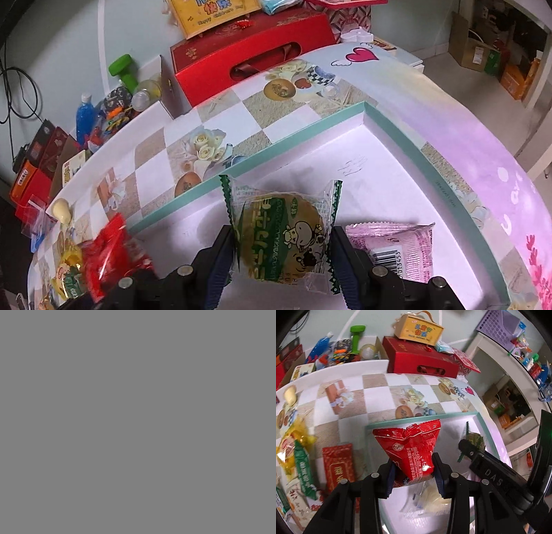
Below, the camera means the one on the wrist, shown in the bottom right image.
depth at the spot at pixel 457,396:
31.7cm.
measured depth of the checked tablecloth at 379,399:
21.7cm.
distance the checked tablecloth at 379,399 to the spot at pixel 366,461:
13.2cm.
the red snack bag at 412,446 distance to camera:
9.7cm.
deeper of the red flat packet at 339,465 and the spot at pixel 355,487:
The red flat packet at 339,465.
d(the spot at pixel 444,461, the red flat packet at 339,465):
19.1cm.
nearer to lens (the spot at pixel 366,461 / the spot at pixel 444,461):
The spot at pixel 366,461.
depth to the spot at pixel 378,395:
22.0cm.
